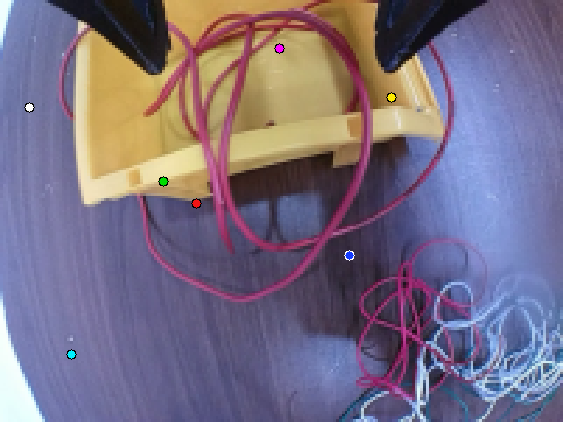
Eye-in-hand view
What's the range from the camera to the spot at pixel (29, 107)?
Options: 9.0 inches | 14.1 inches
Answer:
9.0 inches
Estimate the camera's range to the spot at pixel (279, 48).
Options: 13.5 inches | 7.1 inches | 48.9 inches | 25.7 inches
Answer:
7.1 inches
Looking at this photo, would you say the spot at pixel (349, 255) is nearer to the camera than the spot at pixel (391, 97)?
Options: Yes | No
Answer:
No
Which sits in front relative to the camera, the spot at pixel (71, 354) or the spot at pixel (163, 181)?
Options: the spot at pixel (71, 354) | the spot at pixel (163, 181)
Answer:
the spot at pixel (163, 181)
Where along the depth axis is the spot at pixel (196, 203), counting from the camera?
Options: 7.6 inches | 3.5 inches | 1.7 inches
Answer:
7.6 inches
